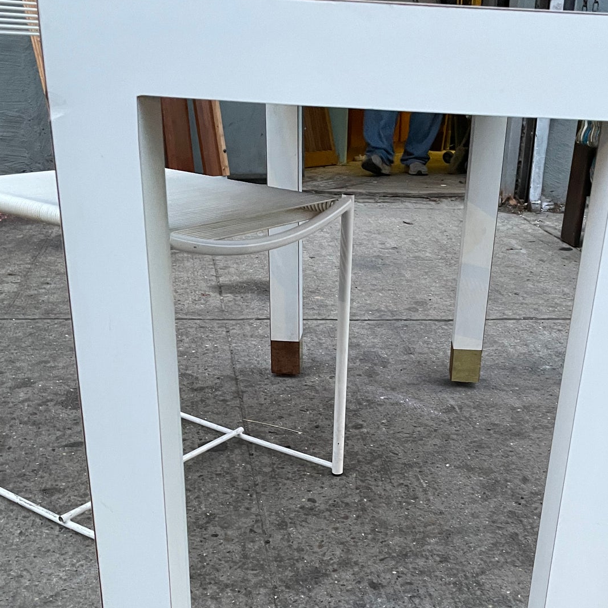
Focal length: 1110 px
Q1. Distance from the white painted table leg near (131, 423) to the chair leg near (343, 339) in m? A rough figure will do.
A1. Roughly 0.5 metres.

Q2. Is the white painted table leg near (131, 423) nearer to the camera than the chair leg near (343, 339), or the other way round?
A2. The white painted table leg.

